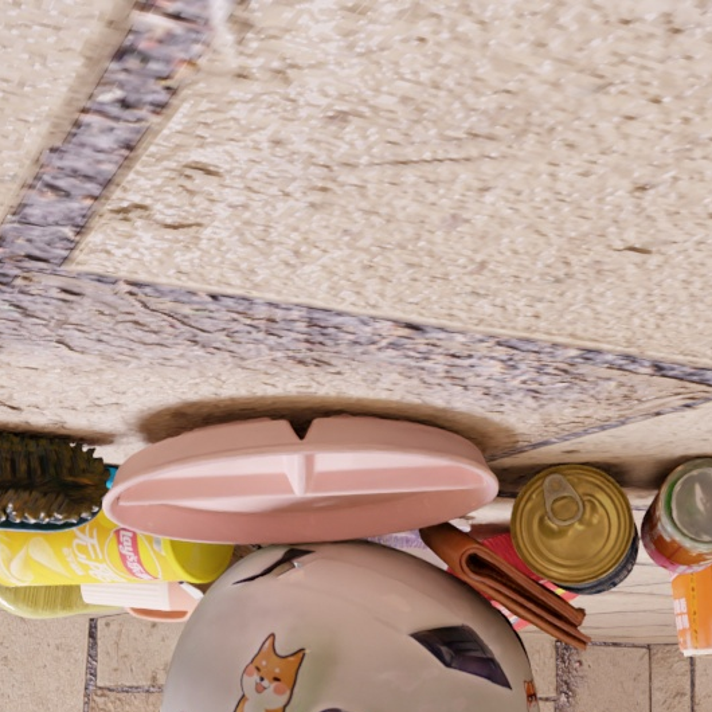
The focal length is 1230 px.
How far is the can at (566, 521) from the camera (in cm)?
81.0
